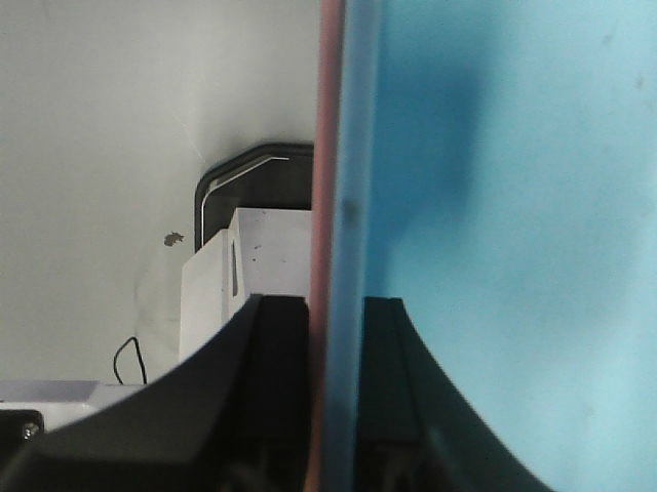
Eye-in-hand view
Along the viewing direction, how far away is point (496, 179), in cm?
17.0cm

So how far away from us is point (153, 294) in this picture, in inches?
42.3in

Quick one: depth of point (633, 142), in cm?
18.5cm

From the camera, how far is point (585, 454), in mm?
202mm

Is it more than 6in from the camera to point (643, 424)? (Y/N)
Y

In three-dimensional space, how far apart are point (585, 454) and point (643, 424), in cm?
2.6cm

